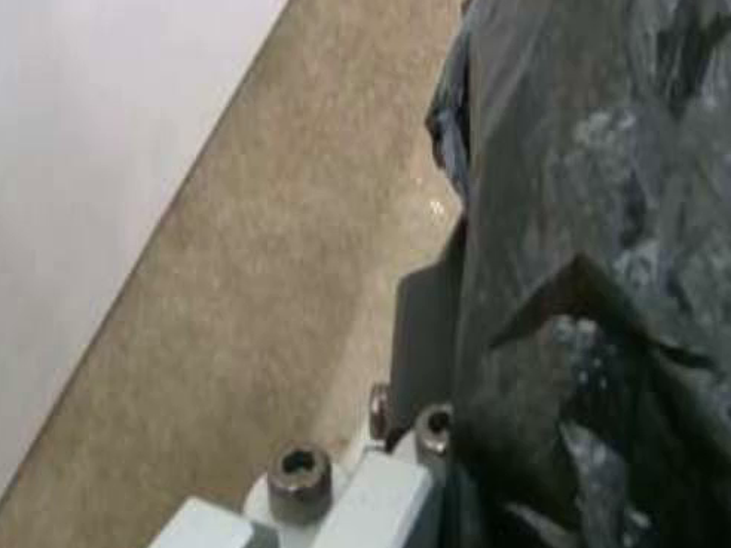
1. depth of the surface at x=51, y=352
41.0 cm.
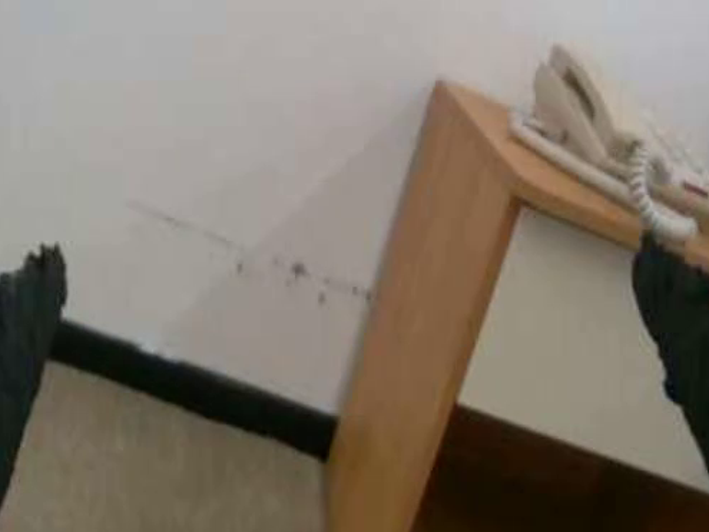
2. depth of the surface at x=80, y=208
87.1 cm.
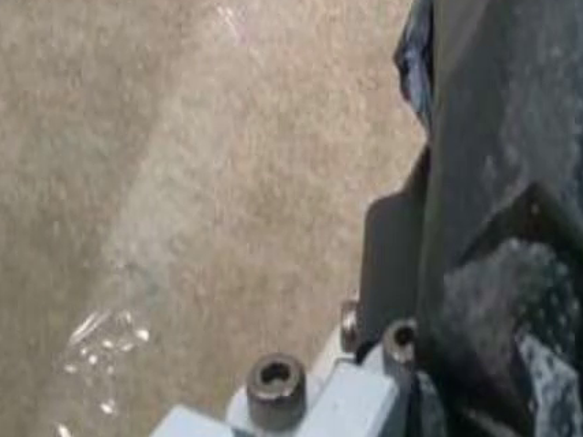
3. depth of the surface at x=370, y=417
9.4 cm.
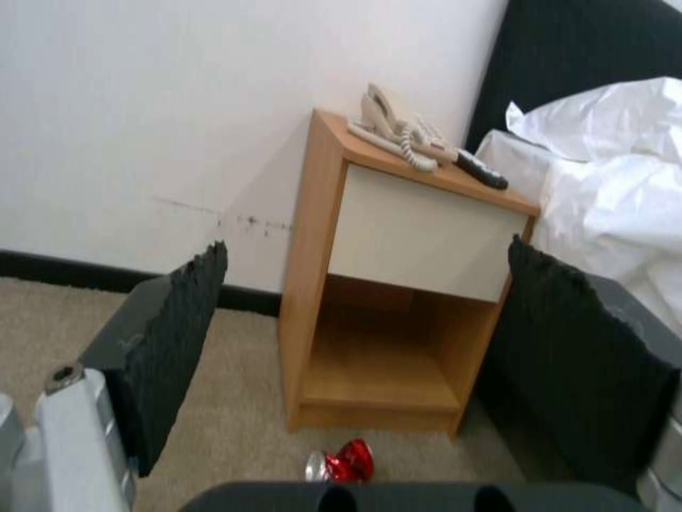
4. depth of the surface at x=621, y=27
83.4 cm.
